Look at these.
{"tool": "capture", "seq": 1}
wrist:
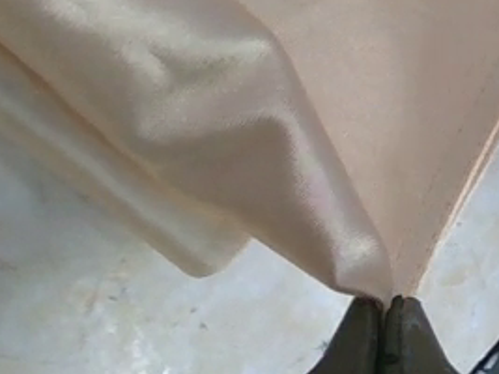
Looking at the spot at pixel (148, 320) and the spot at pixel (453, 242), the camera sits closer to the spot at pixel (148, 320).
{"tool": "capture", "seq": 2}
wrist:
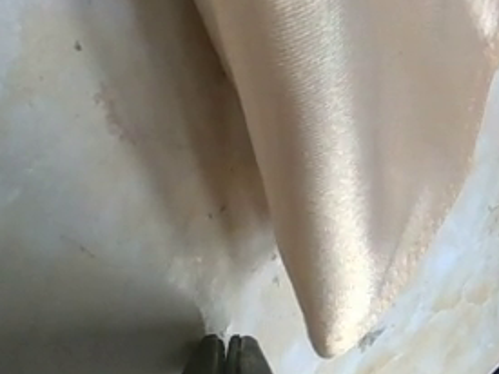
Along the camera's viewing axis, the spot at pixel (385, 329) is 8.2 inches out.
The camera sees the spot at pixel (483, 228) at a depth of 9.1 inches.
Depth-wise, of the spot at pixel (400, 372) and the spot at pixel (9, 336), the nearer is the spot at pixel (9, 336).
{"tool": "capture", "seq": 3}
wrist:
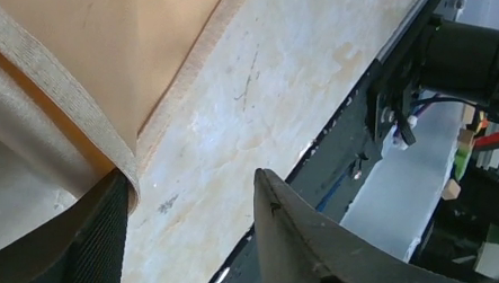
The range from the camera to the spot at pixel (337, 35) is 11.9 inches.
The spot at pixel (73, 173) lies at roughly 5.3 inches from the camera.
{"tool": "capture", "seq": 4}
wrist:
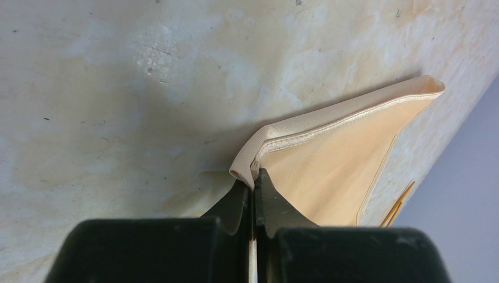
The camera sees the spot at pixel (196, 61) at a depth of 3.9 inches.
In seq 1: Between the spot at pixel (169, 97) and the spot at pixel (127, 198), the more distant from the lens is the spot at pixel (127, 198).
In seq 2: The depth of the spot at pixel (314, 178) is 4.8 inches.
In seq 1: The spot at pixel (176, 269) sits 7.4 inches from the camera.
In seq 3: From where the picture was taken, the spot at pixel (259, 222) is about 5.2 inches away.
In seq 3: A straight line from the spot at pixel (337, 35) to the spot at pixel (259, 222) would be 7.7 inches long.
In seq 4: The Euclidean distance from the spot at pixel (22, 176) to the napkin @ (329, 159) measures 7.5 inches.
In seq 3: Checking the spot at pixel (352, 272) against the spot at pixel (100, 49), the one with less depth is the spot at pixel (352, 272).
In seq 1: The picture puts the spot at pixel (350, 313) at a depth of 5.2 inches.
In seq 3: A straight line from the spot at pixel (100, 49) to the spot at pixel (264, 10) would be 3.9 inches long.
